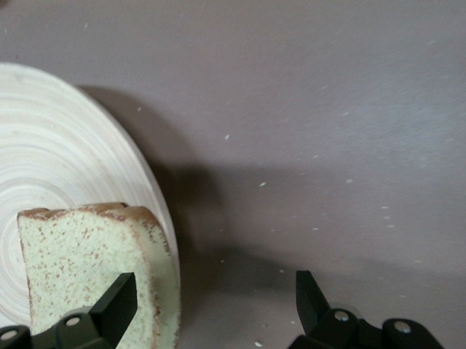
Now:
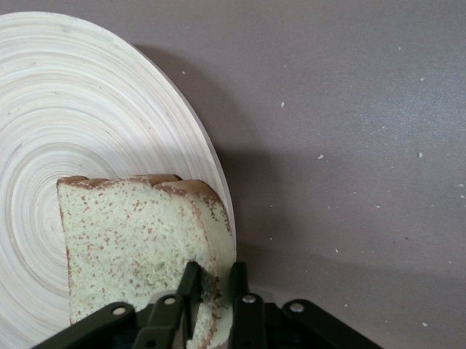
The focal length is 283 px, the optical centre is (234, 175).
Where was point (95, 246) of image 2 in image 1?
[51, 274]
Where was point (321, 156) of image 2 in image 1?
[262, 182]
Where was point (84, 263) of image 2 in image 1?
[43, 292]
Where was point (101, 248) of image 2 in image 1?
[57, 276]
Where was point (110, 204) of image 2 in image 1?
[63, 233]
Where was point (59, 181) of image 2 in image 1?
[19, 214]
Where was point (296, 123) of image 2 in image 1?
[239, 153]
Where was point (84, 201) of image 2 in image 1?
[41, 232]
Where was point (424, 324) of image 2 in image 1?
hidden
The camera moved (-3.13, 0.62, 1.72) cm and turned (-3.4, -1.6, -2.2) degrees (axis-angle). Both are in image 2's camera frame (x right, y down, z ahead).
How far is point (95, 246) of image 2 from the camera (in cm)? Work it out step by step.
Same point in image 1: (51, 274)
Lens distortion: small
Without the rotation = (51, 274) rotated by (3.4, 1.6, 2.2) degrees = (62, 247)
Parallax in x = 62 - 95 = -33 px
Pixels from centre = 62 - 234 = -172 px
Depth = (focal length × move right - pixels from centre × move ahead) / parallax = (283 × (-3.13) - (-172) × 1.72) / (-33) = (-885.79 - (-295.84)) / (-33) = -589.95 / (-33) = 17.9 cm
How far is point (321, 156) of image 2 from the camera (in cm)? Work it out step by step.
Same point in image 1: (262, 182)
Lens distortion: small
Without the rotation = (262, 182) rotated by (3.4, 1.6, 2.2) degrees = (270, 166)
Parallax in x = 270 - 321 = -51 px
Pixels from centre = 270 - 234 = 36 px
Depth = (focal length × move right - pixels from centre × move ahead) / parallax = (283 × (-3.13) - 36 × 1.72) / (-51) = (-885.79 - 61.92) / (-51) = -947.71 / (-51) = 18.6 cm
